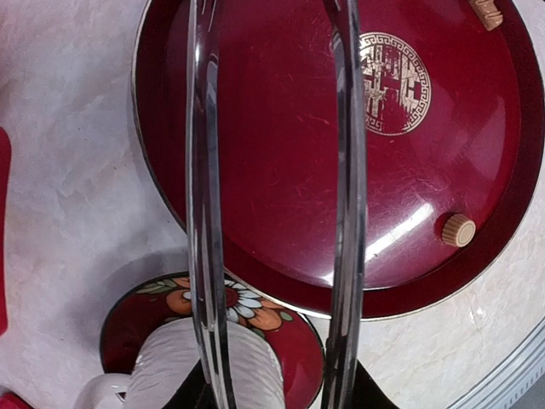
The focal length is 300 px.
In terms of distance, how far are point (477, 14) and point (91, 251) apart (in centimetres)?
34.4

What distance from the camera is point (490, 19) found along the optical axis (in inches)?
6.47

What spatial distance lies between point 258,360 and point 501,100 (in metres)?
0.262

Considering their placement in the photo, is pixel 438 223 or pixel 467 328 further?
pixel 467 328

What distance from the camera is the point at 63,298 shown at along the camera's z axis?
0.177 m

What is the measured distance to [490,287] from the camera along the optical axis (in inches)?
8.54

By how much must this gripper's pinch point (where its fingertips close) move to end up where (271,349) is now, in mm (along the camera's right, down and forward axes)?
(-3, 44, 88)

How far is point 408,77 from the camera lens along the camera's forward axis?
0.573 feet

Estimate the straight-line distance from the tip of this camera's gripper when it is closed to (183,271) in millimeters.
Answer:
90

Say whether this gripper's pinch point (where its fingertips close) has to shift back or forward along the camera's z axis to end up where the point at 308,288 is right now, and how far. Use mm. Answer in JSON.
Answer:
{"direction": "forward", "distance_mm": 91}

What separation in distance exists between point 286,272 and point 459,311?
16.4 cm

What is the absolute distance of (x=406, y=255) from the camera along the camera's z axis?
0.642ft

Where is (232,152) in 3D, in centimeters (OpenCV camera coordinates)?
(-2.3, -3.1, 17.2)

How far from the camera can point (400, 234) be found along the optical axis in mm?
193

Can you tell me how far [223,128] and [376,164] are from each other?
0.097 metres

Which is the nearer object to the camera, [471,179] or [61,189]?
[61,189]

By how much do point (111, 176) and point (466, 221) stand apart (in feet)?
0.780

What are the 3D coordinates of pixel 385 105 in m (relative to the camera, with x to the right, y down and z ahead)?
(0.072, -0.064, 0.176)

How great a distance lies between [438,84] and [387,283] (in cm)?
14.5

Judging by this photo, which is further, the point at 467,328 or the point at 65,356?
the point at 467,328

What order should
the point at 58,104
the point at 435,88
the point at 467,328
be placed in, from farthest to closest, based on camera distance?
the point at 467,328
the point at 435,88
the point at 58,104

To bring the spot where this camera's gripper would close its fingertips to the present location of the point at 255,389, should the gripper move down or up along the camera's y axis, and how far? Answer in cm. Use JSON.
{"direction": "down", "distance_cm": 4.3}

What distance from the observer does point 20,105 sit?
152 mm

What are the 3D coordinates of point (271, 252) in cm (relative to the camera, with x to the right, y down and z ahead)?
(-0.1, 2.9, 18.4)

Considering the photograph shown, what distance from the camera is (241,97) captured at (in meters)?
0.168

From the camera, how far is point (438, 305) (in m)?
0.211

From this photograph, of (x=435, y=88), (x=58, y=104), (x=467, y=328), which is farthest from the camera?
(x=467, y=328)
